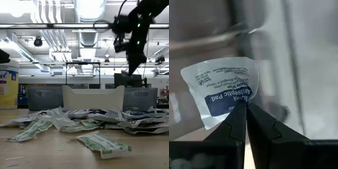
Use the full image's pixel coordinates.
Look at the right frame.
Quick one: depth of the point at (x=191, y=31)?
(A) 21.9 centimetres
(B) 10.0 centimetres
(A)
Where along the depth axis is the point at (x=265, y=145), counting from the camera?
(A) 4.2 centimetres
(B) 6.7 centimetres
(B)
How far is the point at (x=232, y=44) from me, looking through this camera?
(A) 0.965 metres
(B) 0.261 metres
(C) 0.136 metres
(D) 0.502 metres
(B)
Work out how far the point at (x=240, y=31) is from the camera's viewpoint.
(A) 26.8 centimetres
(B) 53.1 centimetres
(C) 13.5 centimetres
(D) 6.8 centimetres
(A)
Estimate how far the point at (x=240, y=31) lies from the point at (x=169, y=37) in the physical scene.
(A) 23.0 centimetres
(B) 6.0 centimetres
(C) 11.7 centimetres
(C)
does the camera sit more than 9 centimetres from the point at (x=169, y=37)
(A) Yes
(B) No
(A)
